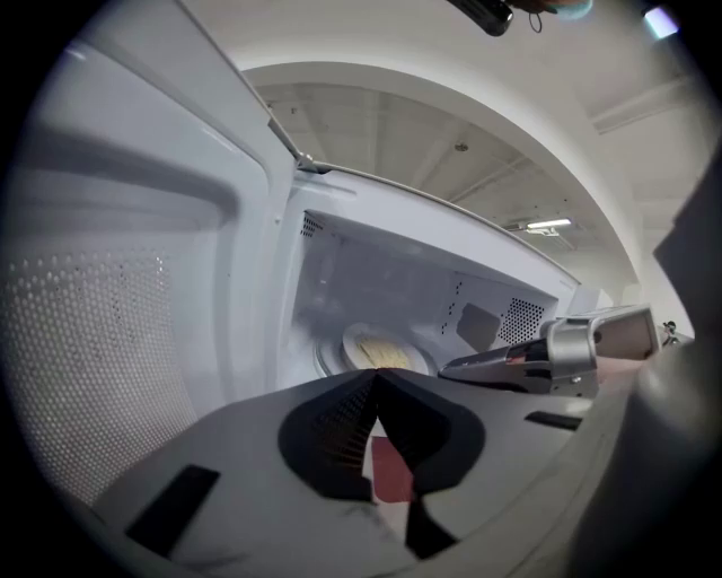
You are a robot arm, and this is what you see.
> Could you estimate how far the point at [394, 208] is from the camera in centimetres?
11.0
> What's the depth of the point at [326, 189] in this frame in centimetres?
10.5
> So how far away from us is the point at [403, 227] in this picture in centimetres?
11.3
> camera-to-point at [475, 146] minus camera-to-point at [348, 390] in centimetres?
180.7
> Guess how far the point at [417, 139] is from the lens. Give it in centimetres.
218.3
